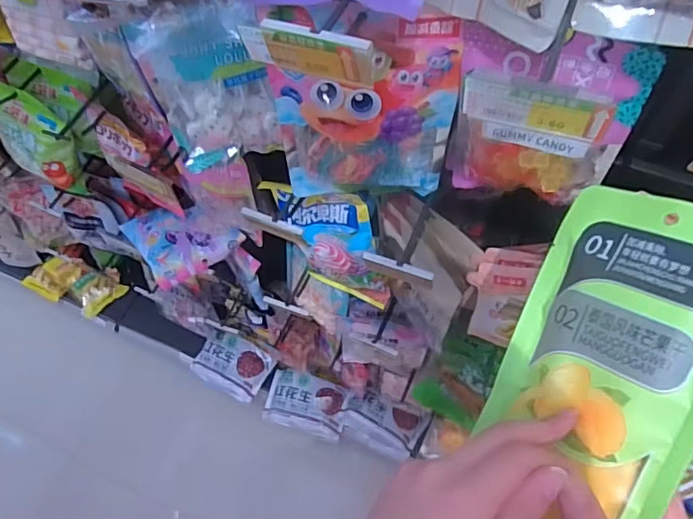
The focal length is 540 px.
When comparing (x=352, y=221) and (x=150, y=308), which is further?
(x=150, y=308)

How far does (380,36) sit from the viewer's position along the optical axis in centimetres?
43.9

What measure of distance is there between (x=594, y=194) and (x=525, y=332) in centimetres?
10.5

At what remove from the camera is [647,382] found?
31.0 cm

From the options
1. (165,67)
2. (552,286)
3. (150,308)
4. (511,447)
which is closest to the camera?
(511,447)

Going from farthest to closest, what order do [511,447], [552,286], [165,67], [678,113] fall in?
[678,113] > [165,67] > [552,286] > [511,447]

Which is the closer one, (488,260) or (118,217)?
(488,260)

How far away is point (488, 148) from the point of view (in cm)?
51.9

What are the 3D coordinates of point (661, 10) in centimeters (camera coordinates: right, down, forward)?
(21.4, -16.9, 37.1)

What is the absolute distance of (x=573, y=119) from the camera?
1.098 ft

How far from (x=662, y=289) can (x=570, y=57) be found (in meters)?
0.196

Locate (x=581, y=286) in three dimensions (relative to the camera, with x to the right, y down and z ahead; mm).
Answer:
(150, 17, 349)

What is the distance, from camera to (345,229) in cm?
71.2

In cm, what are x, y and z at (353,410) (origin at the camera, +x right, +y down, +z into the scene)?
(1.6, 37.6, 133.7)

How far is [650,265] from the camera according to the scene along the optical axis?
327 millimetres

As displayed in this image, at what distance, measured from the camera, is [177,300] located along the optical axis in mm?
1282

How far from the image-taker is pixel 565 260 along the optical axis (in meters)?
0.363

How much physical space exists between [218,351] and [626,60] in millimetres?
1218

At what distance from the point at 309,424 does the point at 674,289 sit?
1144 mm

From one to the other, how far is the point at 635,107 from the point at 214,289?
41.54 inches

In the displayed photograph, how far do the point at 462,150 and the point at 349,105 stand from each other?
5.10 inches

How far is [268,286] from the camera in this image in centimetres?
109.7

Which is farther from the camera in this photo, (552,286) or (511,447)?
(552,286)
